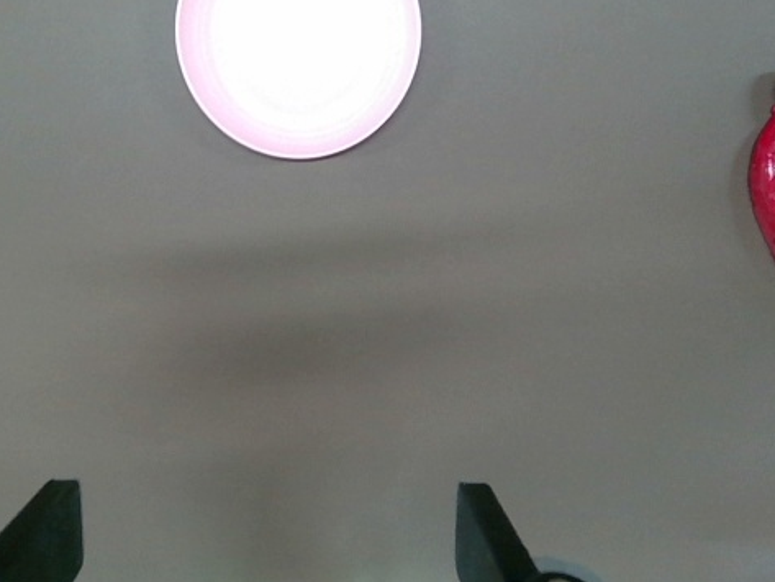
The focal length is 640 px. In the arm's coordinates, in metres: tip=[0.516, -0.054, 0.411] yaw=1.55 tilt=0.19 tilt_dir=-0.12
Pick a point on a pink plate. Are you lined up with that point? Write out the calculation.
Pink plate: pixel (297, 15)
Where the gripper would land: (308, 199)
Offset right in the picture: about -0.006 m
Offset up in the picture: about 0.154 m
Picture right, in the arm's axes = (cos(yaw), sin(yaw)) = (cos(1.55), sin(1.55)) = (0.021, 1.000)
Picture up, in the arm's axes = (-sin(yaw), cos(yaw)) = (-1.000, 0.021)
Move = offset right * picture right + offset up * picture up = -0.006 * (0.021, 1.000) + 0.154 * (-1.000, 0.021) = (-0.154, -0.003) m
Target = tip + move = (0.516, -0.054) + (-0.154, -0.003) = (0.362, -0.057) m
Length of the move = sqrt((-0.154)^2 + (-0.003)^2) = 0.154 m
Lined up (within 0.02 m)? 0.154 >= 0.02, so no
